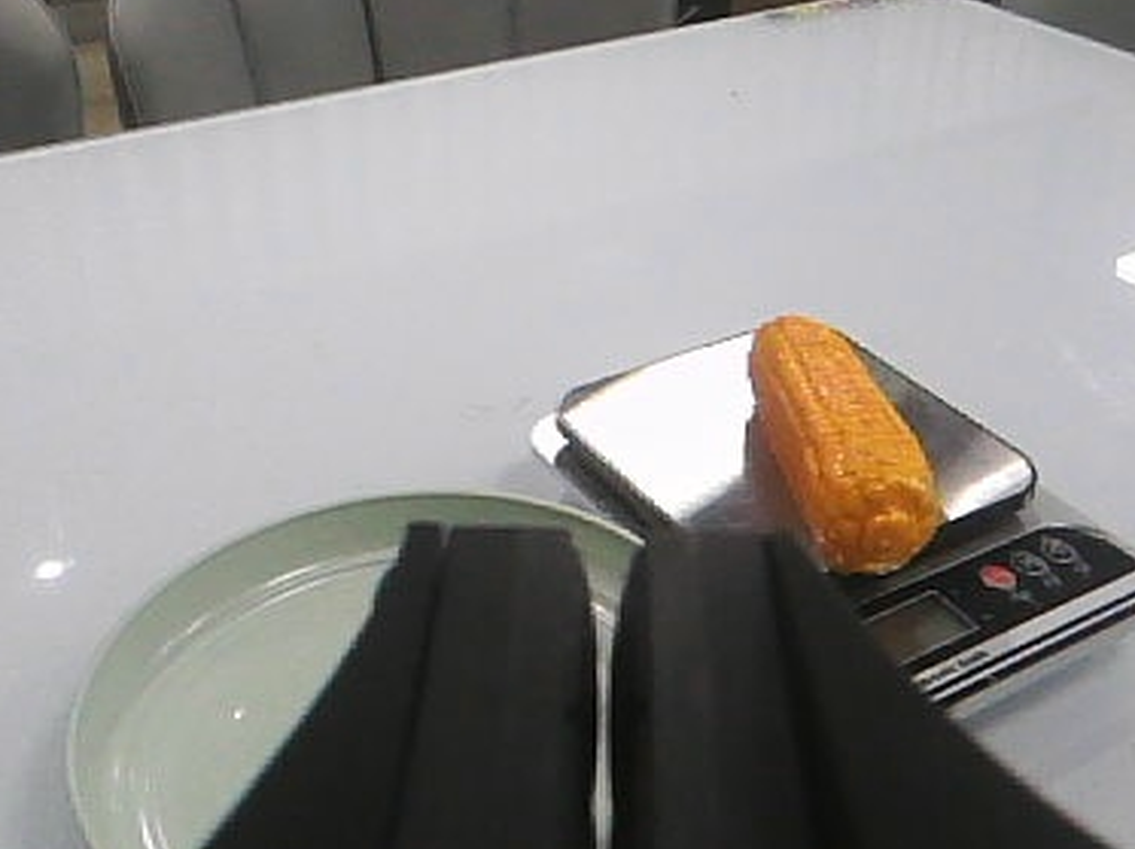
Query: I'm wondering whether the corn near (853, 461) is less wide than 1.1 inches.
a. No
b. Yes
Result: a
